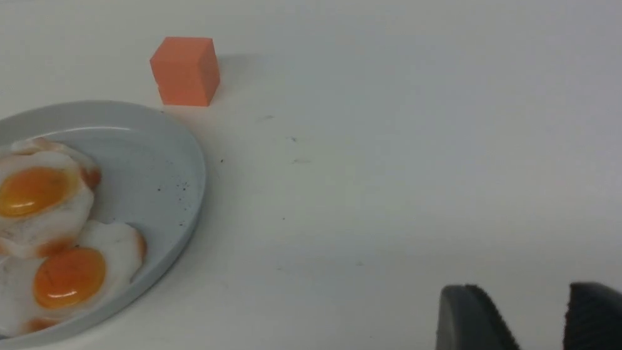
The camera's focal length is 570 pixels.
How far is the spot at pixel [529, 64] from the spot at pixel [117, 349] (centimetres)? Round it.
around 33 cm
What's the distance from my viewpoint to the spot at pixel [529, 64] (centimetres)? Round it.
around 42 cm
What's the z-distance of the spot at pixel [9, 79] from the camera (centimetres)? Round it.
around 45 cm
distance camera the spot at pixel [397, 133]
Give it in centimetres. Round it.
around 37 cm
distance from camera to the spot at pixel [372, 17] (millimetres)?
around 484 mm
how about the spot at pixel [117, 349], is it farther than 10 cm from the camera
yes
